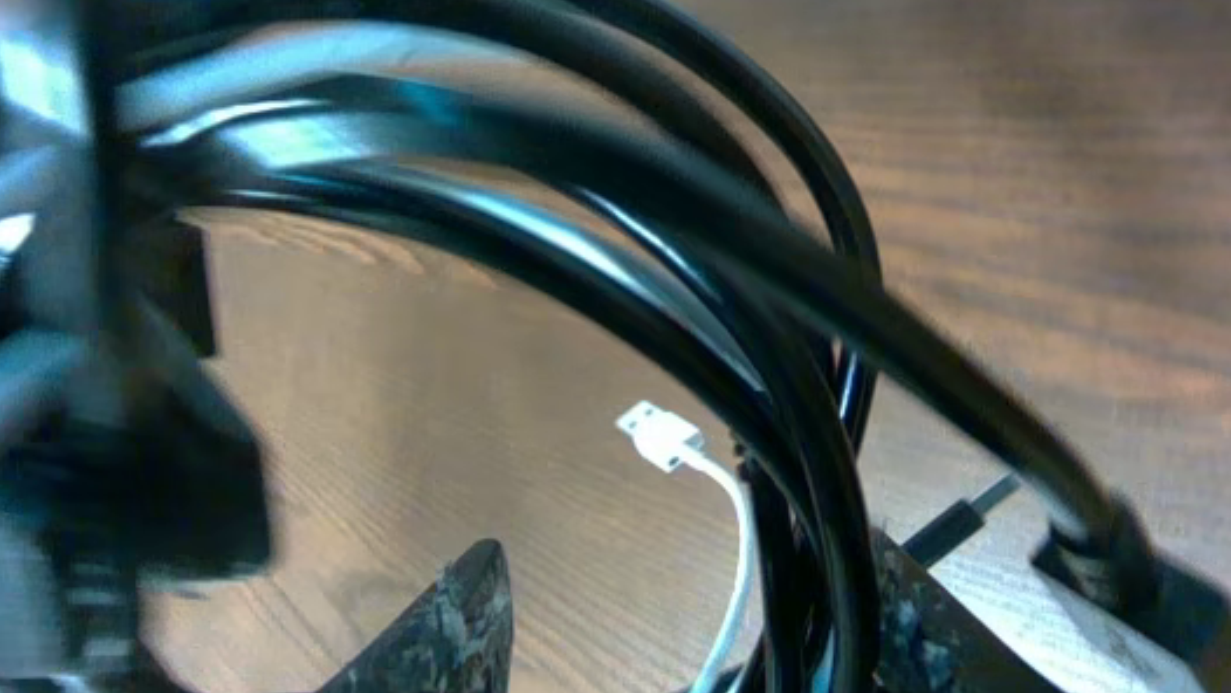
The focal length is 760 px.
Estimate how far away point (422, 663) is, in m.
0.073
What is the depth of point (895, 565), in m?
0.080
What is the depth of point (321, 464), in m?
0.530
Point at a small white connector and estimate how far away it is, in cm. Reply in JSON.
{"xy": [663, 434], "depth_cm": 33.7}
